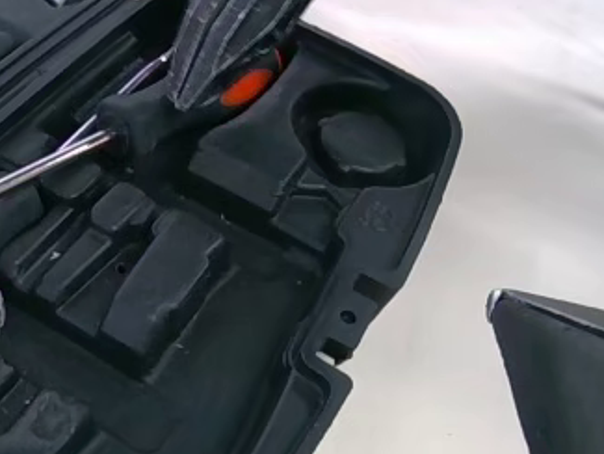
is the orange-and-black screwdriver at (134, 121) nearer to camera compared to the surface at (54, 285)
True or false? False.
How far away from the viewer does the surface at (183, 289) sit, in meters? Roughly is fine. About 0.21 meters.
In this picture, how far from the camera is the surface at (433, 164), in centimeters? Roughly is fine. About 28 centimeters.
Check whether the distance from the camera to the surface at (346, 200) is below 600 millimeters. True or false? True.
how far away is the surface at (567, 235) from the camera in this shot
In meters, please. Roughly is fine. About 0.31 meters.
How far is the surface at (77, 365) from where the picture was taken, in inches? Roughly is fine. About 8 inches.
